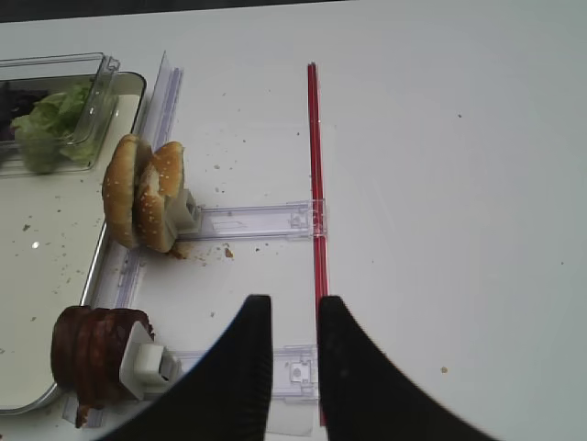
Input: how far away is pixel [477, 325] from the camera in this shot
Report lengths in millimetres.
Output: It's about 334 mm away.
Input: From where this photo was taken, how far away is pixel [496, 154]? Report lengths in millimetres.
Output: About 427 mm from the camera.
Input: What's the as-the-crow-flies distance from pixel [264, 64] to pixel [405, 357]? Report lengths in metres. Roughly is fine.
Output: Looks like 0.36 m.
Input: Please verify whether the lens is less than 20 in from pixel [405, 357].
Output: Yes
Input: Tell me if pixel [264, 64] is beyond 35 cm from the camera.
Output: Yes
